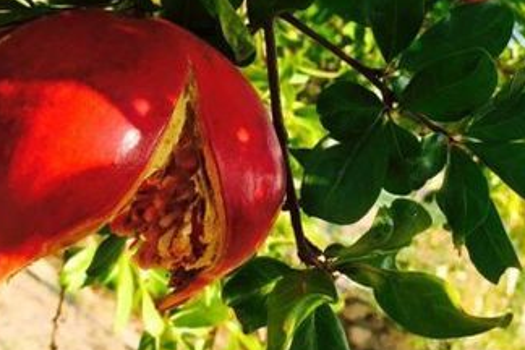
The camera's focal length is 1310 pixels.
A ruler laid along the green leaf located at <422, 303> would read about 5 cm.
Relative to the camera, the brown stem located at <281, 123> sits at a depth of 37 cm.
